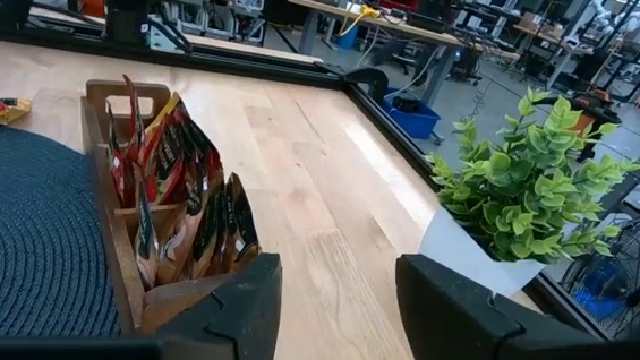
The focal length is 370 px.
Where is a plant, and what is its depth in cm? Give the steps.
Pixel: (517, 193)
Opposite edges: (465, 120), (608, 249)
Size in the image = sqrt((608 - 465)^2 + (249 - 120)^2) = 193 px
True size: about 12.1 cm
Distance from the camera = focal length * true size / size in the image = 370 * 12.1 / 193 = 23.2 cm
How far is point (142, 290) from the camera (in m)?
0.174
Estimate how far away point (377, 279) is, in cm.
30.3
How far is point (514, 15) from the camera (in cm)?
409.0
